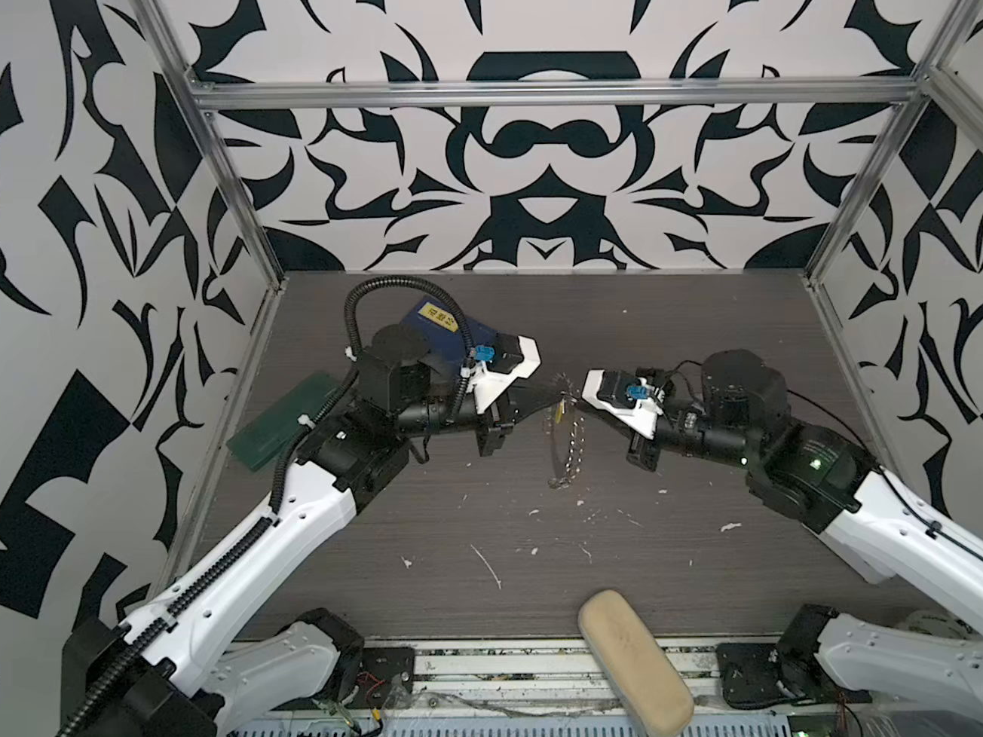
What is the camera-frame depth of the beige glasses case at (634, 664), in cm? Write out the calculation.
Real span ≈ 7.6 cm
Edges: (609, 679), (660, 648)
Span in pixels = √((660 - 609)² + (679 - 648)²) = 60 px
Focal length ≈ 570 px
Distance = focal length · real span / span in pixels = 570 · 7.6 / 60 = 72.2 cm
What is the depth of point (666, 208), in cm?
116.1
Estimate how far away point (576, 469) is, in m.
0.686
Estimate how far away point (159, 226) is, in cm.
88.4
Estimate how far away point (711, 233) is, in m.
1.206
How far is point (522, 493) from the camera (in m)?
0.924
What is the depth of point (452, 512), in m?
0.902
